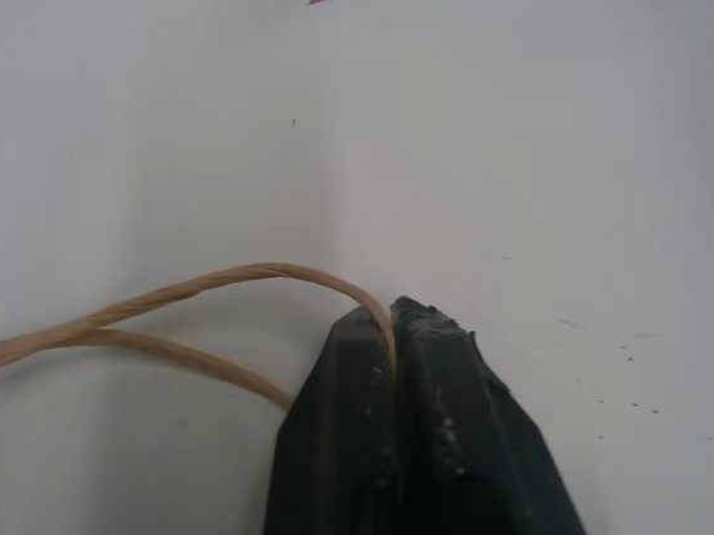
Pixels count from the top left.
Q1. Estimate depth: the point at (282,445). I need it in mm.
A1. 65 mm

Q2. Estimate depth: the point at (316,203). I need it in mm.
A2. 138 mm

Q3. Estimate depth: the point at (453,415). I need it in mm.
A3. 63 mm

